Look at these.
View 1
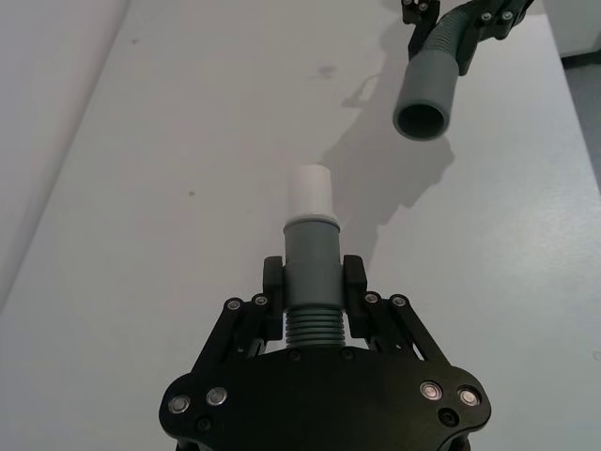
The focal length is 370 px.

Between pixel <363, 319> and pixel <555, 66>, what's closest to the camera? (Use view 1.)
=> pixel <363, 319>
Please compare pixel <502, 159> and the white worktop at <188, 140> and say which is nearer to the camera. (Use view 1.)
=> pixel <502, 159>
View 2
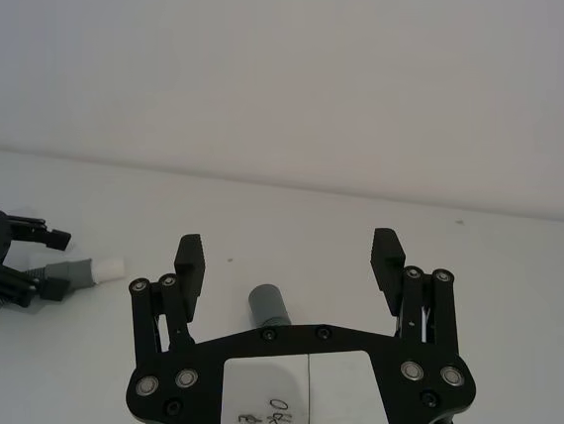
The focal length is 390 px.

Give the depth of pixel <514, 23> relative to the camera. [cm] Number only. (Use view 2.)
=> 35.1
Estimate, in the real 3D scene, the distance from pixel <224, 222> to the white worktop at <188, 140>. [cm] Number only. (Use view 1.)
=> 11.8
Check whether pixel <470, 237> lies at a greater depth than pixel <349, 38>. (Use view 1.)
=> No
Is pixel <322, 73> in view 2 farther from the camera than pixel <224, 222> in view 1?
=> Yes
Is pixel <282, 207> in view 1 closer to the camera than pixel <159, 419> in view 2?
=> No
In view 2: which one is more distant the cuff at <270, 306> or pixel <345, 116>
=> pixel <345, 116>
